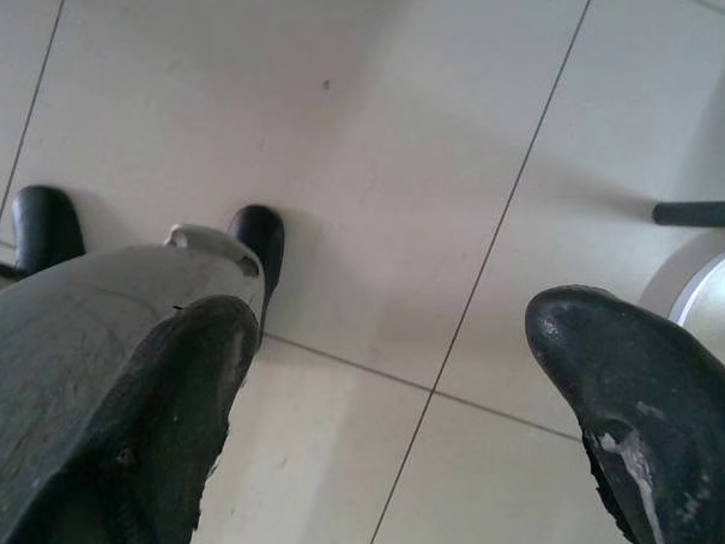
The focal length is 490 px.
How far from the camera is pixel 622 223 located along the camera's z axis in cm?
62.2

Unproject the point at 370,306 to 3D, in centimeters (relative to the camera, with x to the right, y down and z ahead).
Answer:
(1.1, 4.4, 63.2)

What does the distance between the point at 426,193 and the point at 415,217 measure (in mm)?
33

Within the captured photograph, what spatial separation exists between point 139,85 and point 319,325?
36.1 centimetres

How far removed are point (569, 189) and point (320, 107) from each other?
327mm

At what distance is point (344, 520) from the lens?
0.68 meters

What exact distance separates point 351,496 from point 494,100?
556mm

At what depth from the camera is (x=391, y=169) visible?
1.953 ft

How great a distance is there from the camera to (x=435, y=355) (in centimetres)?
65.0

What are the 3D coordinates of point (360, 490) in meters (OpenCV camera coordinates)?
(-0.003, 0.303, 0.676)

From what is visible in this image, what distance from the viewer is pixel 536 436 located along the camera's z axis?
67.7 centimetres

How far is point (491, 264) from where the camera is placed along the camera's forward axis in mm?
630

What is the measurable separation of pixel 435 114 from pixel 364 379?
1.153ft

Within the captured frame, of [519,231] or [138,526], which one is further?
[519,231]

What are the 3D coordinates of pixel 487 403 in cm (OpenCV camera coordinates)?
(17.0, 17.9, 66.6)

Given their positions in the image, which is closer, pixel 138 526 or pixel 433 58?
pixel 138 526

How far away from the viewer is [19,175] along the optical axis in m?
0.57

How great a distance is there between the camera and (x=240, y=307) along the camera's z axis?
95mm

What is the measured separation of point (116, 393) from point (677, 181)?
2.332 ft

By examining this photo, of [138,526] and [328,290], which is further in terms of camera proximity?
[328,290]

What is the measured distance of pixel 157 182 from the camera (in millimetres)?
582
